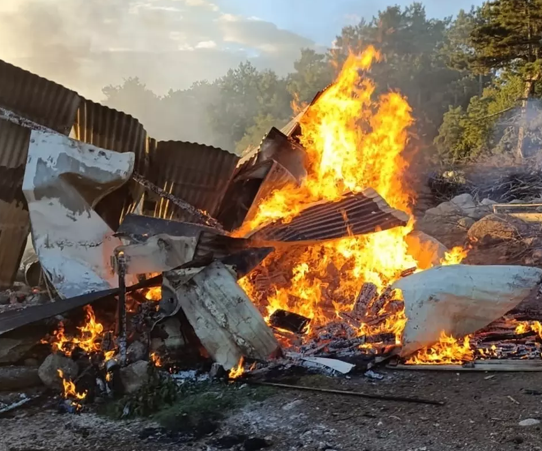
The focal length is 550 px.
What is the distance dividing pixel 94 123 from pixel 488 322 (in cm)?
659

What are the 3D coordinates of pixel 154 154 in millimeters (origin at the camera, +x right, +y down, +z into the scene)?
(-2000, -1228, 9336)

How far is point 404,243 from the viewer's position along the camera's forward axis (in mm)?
9343

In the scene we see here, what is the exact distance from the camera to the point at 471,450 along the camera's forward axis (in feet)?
14.5

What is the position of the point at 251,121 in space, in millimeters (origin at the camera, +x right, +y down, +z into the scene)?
(-1507, -7867, 41529)

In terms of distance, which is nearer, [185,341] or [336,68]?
[185,341]

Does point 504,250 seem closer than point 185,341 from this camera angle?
No

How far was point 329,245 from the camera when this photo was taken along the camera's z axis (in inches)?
354

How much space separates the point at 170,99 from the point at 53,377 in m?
44.8

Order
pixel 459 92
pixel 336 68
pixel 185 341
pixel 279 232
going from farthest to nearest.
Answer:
pixel 459 92 > pixel 336 68 > pixel 279 232 > pixel 185 341

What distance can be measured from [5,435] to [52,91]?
17.7 ft

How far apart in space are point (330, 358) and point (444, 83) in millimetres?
33986

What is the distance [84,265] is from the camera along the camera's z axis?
7.87 meters

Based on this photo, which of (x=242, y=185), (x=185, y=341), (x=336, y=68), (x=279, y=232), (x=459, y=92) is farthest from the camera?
(x=459, y=92)

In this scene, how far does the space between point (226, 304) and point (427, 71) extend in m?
32.6

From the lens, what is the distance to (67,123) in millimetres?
8532

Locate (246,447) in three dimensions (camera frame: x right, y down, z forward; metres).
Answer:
(-0.21, 1.87, 4.61)

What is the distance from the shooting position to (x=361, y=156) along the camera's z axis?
10.2 metres

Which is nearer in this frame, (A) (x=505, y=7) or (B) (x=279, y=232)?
(B) (x=279, y=232)

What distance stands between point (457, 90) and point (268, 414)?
3598cm

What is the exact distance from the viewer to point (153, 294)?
7.85 m

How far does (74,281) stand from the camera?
7.68 m

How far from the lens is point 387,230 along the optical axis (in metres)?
9.11
